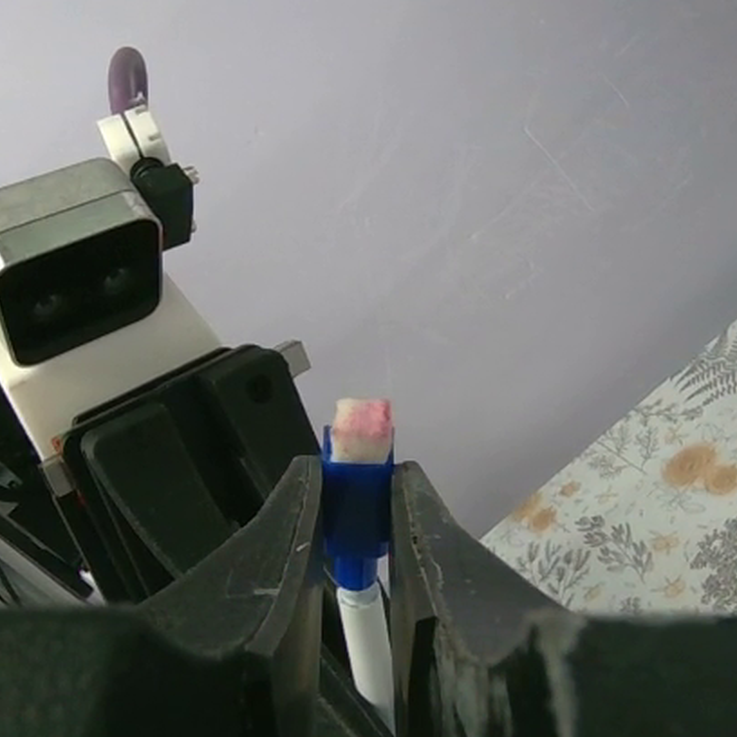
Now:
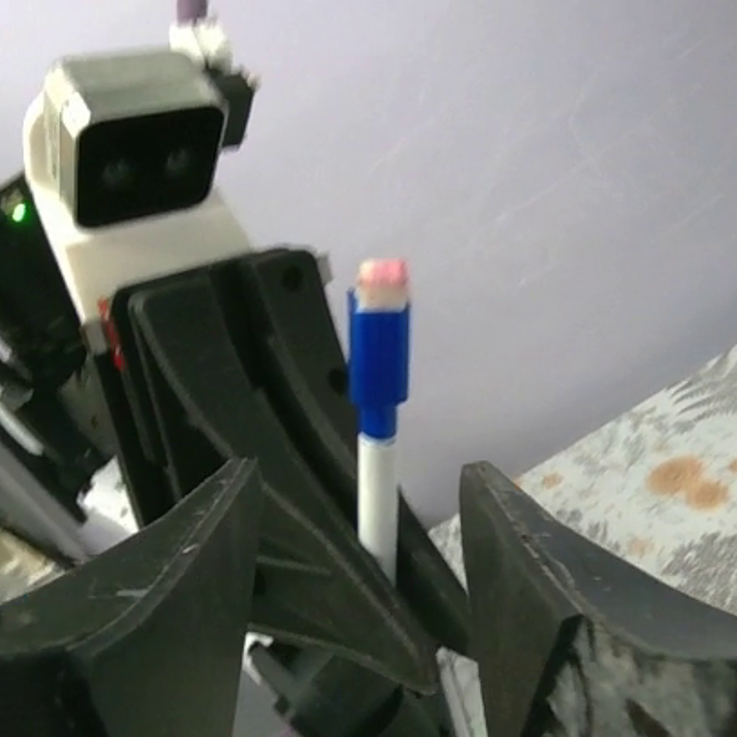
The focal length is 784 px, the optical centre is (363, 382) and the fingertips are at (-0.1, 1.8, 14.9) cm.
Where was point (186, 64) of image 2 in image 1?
[111, 171]
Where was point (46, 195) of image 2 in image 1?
out of view
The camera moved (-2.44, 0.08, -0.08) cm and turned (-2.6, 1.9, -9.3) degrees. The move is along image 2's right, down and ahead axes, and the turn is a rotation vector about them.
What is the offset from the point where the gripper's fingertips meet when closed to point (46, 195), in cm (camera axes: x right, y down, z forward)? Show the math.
Same point in image 1: out of view, so can't triangulate
Depth by eye ~ 21.9 cm
Right of the camera = (x - centre x) * depth / focal length = (46 - 363) * 21.9 / 784 = -8.9 cm
Down from the camera = (y - centre y) * depth / focal length = (195 - 382) * 21.9 / 784 = -5.2 cm
Offset = (right, down, depth) - fingertips = (-8.9, -5.2, 21.9) - (-0.1, 1.8, 14.9) = (-8.8, -7.0, 7.0) cm
Between the fingers? no
